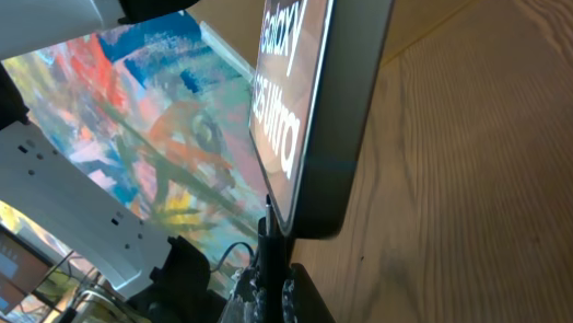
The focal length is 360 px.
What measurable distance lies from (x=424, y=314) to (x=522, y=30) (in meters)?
0.394

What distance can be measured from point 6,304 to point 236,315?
8.391 ft

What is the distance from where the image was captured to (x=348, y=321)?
1.181 ft

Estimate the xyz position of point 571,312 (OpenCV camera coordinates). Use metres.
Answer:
(0.180, 0.096, 0.235)

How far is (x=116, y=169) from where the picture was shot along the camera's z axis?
1210 millimetres

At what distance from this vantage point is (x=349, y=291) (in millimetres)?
387

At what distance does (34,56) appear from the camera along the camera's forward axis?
973 millimetres

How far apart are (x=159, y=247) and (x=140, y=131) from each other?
789mm

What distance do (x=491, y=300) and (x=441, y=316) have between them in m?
0.041

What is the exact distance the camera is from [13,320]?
2.413 m

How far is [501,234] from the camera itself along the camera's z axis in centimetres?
30.4

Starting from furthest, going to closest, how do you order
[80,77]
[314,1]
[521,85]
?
[80,77] → [521,85] → [314,1]

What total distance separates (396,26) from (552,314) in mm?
592

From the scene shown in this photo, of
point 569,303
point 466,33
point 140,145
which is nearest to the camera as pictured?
point 569,303

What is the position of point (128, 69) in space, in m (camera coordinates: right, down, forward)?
(-0.427, -0.248, 0.930)

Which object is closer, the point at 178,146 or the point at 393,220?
the point at 393,220

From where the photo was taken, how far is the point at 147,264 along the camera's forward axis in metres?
0.354

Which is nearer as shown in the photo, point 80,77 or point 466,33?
point 466,33

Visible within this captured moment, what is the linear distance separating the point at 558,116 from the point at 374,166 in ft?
0.725

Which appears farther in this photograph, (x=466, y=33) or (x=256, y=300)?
(x=466, y=33)

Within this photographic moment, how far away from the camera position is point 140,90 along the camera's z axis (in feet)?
3.169

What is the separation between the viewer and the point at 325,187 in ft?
0.167

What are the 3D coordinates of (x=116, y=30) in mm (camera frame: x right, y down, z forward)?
(-429, -331, 865)
